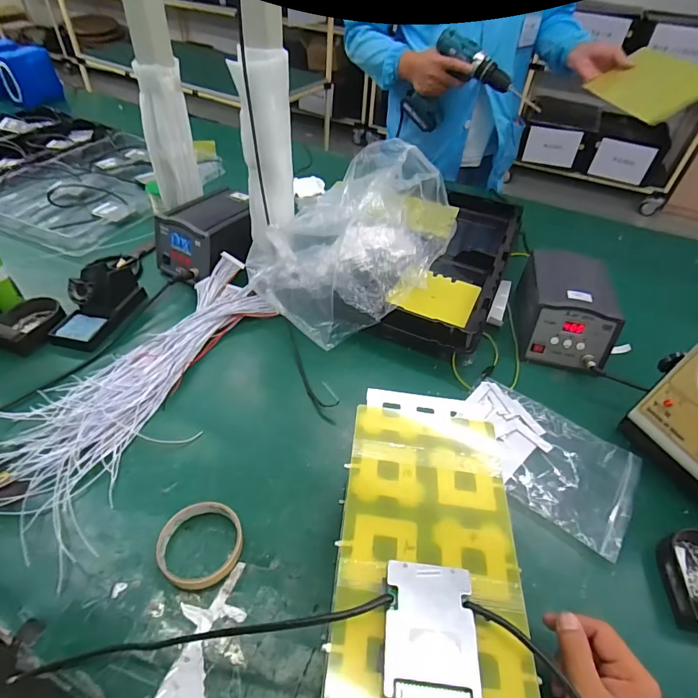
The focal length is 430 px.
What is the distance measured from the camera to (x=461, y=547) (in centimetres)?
34.1

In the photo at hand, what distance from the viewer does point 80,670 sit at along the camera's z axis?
14.89 inches

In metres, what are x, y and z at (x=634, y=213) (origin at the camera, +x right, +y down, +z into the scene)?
(1.522, -0.724, 2.290)

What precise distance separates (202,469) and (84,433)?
15.1cm

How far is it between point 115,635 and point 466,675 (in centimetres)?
32.0

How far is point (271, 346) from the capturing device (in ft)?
2.355

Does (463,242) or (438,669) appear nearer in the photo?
(438,669)

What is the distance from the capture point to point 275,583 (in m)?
0.439

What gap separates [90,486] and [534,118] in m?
2.572

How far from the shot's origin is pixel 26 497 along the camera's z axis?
1.559 ft

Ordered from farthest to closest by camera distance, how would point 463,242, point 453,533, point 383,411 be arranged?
point 463,242, point 383,411, point 453,533

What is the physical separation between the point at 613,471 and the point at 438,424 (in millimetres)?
287

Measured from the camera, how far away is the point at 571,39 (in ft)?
3.137

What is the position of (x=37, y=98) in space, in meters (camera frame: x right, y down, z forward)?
(-1.004, -0.808, 1.384)

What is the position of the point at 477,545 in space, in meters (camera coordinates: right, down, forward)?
(0.103, 0.157, 0.342)

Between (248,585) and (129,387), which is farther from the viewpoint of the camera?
(129,387)

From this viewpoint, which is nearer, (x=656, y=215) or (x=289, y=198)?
(x=289, y=198)

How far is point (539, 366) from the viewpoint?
700mm

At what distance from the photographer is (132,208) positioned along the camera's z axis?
3.015 feet

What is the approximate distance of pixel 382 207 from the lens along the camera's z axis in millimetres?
690

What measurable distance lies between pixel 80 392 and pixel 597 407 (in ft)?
2.369

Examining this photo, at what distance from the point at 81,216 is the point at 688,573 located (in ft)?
3.886

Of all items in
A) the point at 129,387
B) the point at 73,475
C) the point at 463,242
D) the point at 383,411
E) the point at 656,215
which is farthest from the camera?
the point at 656,215
